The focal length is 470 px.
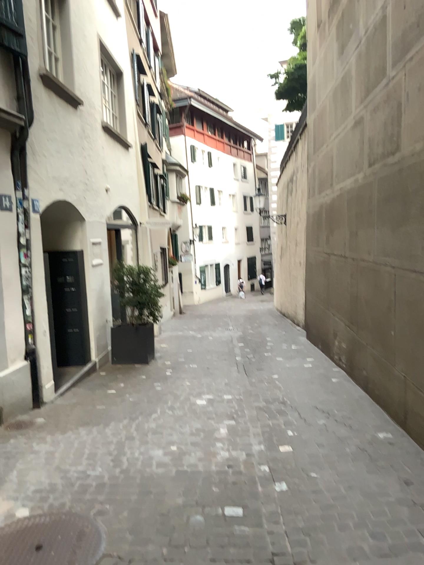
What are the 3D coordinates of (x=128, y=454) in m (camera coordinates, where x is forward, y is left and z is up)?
(3.74, 0.67, -1.38)

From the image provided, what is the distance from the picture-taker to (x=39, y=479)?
11.0 ft

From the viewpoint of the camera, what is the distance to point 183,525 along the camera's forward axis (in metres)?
2.73

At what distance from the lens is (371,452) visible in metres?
3.61

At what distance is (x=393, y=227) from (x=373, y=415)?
1755 mm

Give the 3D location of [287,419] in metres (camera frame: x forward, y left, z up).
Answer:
(4.47, -0.70, -1.32)

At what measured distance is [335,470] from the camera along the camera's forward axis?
3.35 meters

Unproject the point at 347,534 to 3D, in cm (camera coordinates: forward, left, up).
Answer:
(257, -73, -138)

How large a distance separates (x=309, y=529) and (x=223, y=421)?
189cm

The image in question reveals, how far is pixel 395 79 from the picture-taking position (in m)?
3.98

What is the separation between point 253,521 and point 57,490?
1.35 m

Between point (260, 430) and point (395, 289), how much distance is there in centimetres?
173

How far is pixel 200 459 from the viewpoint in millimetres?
3633

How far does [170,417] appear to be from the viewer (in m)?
4.62

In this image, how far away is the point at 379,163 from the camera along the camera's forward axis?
441 cm

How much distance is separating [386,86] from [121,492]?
13.0 ft

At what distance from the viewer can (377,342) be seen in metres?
4.64
